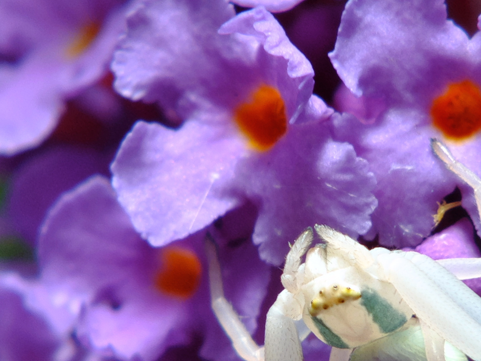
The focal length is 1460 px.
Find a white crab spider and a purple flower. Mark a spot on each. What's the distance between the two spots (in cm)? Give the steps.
White crab spider: pixel (372, 320), depth ≈ 4.7 cm
Purple flower: pixel (228, 124), depth ≈ 5.1 cm
Gap in the image plane ≈ 0.8 cm
Depth gap = 5.1 - 4.7 = 0.4 cm
Straight-line distance = √(gap in the image plane² + depth gap²) = √(0.8² + 0.4²) = 0.9 cm
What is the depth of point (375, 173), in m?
0.048
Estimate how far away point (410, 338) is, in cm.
4.8
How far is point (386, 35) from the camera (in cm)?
4.8
